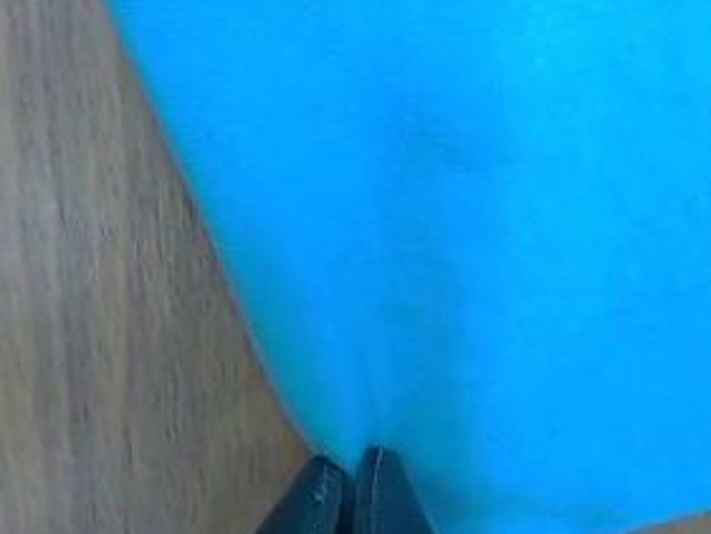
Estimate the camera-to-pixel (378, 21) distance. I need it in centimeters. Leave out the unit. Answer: 13.9
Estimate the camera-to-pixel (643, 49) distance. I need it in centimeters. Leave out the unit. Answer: 13.9
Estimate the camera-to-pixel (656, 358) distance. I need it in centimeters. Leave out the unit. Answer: 14.8
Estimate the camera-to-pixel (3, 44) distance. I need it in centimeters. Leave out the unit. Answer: 14.2
